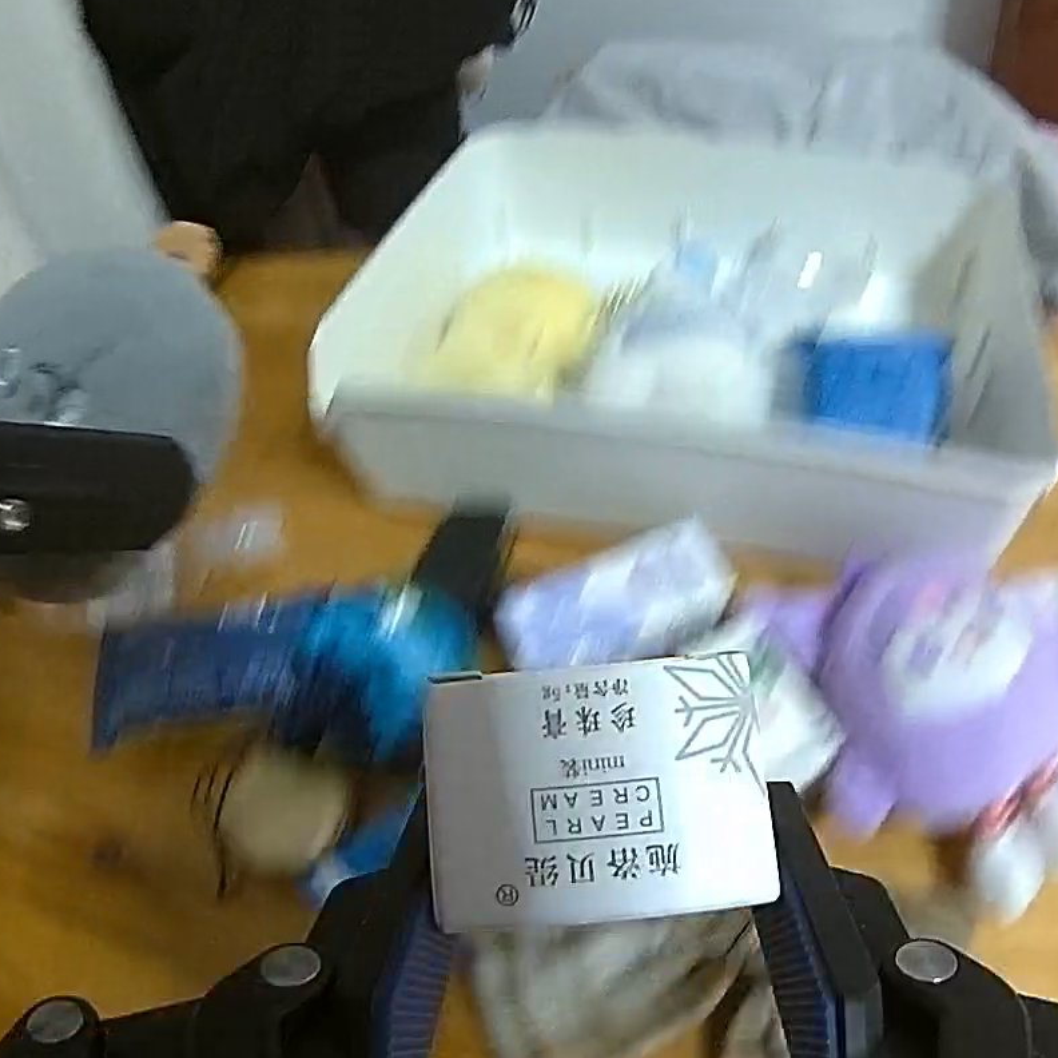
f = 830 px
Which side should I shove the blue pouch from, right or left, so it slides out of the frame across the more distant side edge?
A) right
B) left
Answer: B
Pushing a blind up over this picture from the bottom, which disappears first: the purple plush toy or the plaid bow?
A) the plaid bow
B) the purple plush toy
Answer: A
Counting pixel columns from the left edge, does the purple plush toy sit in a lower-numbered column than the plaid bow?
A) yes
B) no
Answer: B
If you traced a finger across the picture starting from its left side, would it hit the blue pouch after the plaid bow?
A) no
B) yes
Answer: A
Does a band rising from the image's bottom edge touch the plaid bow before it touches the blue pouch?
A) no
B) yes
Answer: B
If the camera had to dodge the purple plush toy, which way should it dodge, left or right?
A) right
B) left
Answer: B
